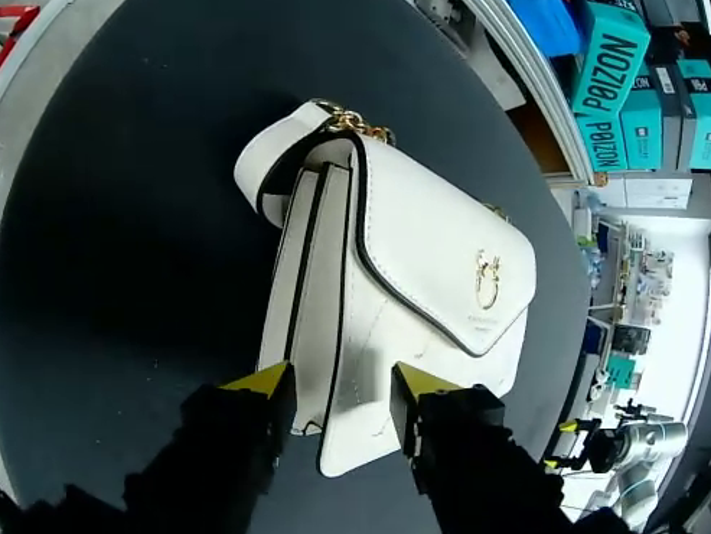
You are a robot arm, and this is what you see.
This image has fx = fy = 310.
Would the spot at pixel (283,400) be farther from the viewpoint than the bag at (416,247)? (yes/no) no
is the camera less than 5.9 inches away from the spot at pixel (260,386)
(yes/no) yes
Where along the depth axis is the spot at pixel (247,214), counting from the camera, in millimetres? From the viewpoint of this photo, the spot at pixel (247,214) is 140 millimetres away.
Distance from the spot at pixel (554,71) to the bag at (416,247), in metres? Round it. The straight-line distance between the bag at (416,247) and the spot at pixel (554,71) is 0.79 metres.
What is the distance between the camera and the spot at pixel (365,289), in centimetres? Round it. In camera coordinates, the spot at pixel (365,289) has a depth of 11 centimetres.
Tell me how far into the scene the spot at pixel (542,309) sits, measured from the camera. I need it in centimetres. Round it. The spot at pixel (542,309) has a depth from the camera of 42 centimetres.
